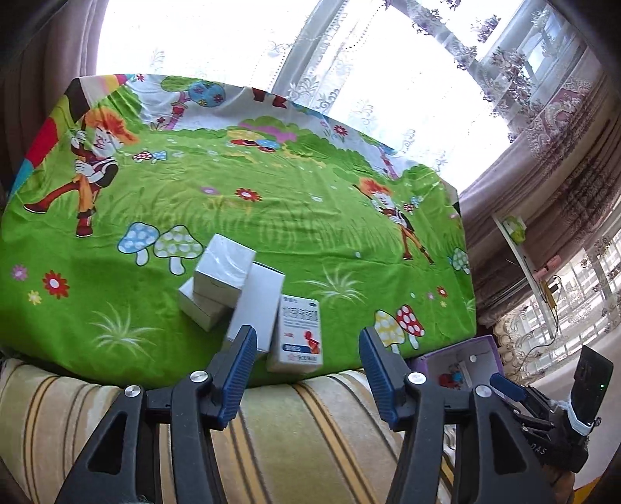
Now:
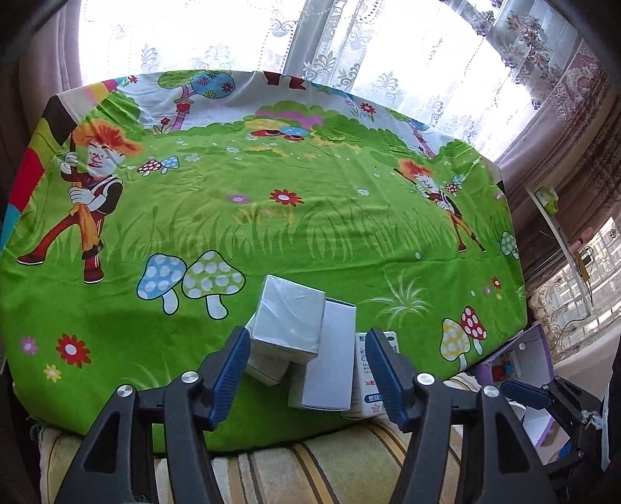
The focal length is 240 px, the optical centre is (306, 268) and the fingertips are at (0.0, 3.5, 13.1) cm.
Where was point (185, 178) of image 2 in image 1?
[169, 170]
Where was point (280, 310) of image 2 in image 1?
[220, 257]
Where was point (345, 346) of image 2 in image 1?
[270, 299]
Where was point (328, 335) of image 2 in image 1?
[257, 290]
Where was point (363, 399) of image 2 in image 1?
[281, 347]
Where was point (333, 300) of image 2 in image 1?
[266, 266]
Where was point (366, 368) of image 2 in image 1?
[288, 323]
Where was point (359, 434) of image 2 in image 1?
[282, 391]
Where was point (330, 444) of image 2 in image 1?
[254, 396]
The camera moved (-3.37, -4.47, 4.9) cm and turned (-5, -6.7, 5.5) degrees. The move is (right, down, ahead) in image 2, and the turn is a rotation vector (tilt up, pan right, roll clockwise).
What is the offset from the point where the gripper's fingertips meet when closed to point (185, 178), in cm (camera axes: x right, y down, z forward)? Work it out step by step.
In image 1: (169, 170)
Lens distortion: too large to triangulate
Depth ≈ 26.4 cm
Right of the camera ≈ -15.5 cm
Down from the camera ≈ -11.5 cm
Offset = (right, down, depth) - fingertips = (-15.5, -11.5, 26.4) - (0.0, 3.5, 13.1) = (-15.5, -15.0, 13.3) cm
Would the fingertips close on that exact spot? no
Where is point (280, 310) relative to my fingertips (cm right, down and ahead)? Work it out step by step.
In image 1: (220, 257)
Lens distortion: small
Without the rotation = (220, 257) rotated by (5, 6.7, -5.5) degrees = (248, 243)
Parallax in y = 243 - 310 = -67 px
Pixels from centre = 243 - 268 = -25 px
Depth = (focal length × move down - pixels from centre × move ahead) / parallax = (240 × (-4.47) - (-25) × 4.9) / (-67) = (-1072.8 - (-122.5)) / (-67) = -950.3 / (-67) = 14.2 cm
Right of the camera = (x - centre x) × depth / focal length = (280 - 306) × 14.2 / 240 = -1.5 cm
Down from the camera = (y - centre y) × depth / focal length = (310 - 268) × 14.2 / 240 = 2.5 cm
Offset = (right, down, depth) - fingertips = (-1.5, 2.5, 14.2) - (0.0, 3.5, 13.1) = (-1.5, -1.0, 1.1) cm
Would the fingertips close on that exact spot? maybe
